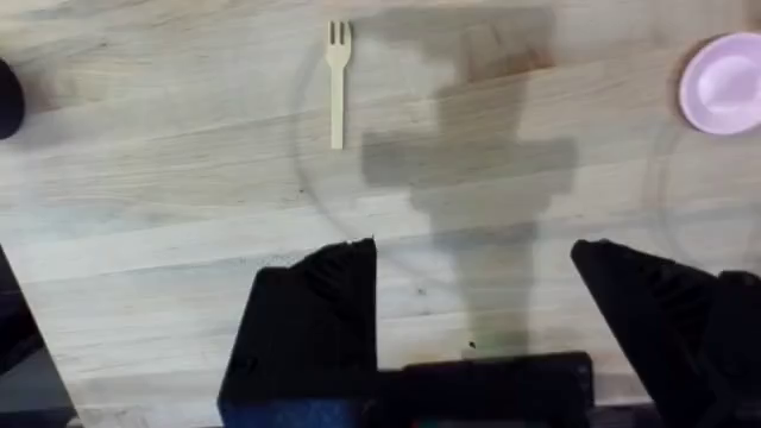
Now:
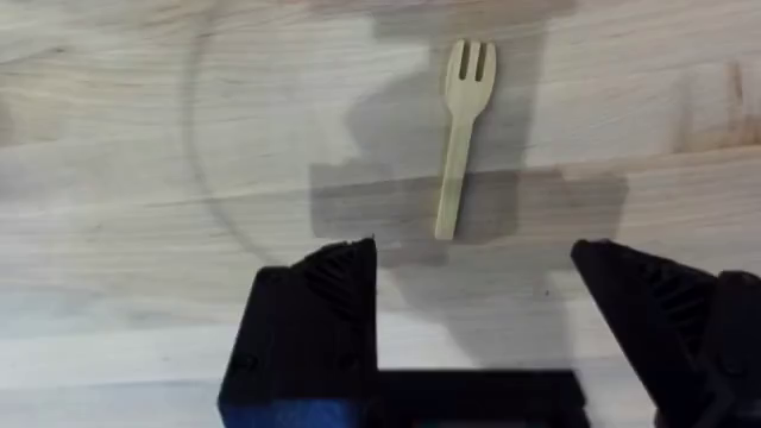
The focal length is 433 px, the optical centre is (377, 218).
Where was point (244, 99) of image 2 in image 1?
[210, 66]
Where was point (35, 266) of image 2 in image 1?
[89, 185]
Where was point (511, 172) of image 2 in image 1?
[372, 103]
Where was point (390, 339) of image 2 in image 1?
[313, 224]
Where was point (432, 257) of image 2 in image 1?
[332, 163]
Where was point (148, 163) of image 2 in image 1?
[156, 111]
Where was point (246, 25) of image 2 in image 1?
[208, 22]
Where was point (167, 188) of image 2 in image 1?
[167, 127]
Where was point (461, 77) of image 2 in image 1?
[332, 43]
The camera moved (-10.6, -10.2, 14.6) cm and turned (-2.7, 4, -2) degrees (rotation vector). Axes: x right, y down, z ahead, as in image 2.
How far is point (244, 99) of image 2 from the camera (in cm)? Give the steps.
Match in image 1: (210, 66)
Lens distortion: small
Corrected for the turn = (210, 66) rotated by (2.7, -4, 2) degrees = (177, 31)
Disparity in y = 31 - 99 = -68 px
Pixels from centre = 31 - 218 = -187 px
Depth = (focal length × move down - pixels from centre × move ahead) / disparity = (433 × (-10.2) - (-187) × 14.6) / (-68) = (-4416.6 - (-2730.2)) / (-68) = -1686.4 / (-68) = 24.8 cm
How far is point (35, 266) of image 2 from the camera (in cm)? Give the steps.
Match in image 1: (89, 185)
Lens distortion: small
Corrected for the turn = (89, 185) rotated by (2.7, -4, 2) degrees = (43, 151)
Disparity in y = 151 - 266 = -115 px
Pixels from centre = 151 - 218 = -67 px
Depth = (focal length × move down - pixels from centre × move ahead) / disparity = (433 × (-10.2) - (-67) × 14.6) / (-115) = (-4416.6 - (-978.2)) / (-115) = -3438.4 / (-115) = 29.9 cm
